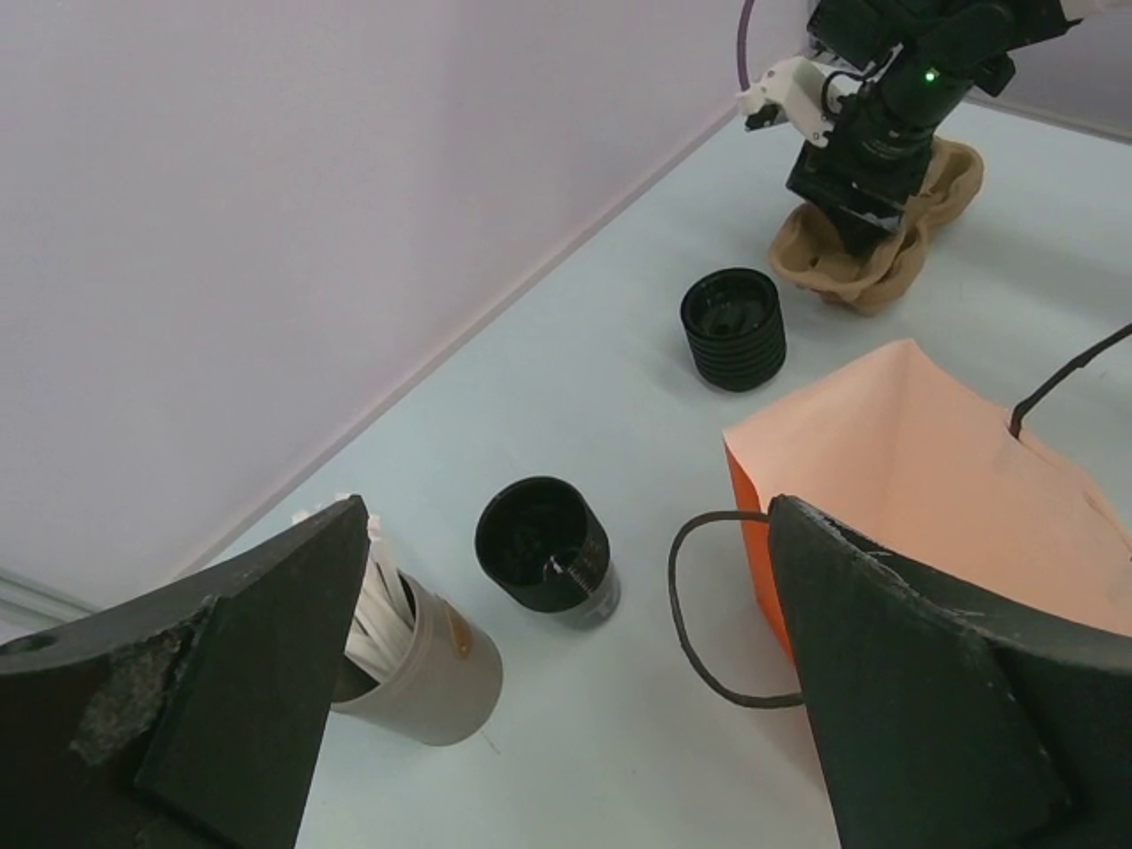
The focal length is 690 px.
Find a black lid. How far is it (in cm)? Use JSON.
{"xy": [729, 313], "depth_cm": 65.6}
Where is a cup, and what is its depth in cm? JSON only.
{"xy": [540, 538], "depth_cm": 56.6}
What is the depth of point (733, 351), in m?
0.62
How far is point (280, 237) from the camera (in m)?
0.66
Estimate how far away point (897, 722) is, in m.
0.09
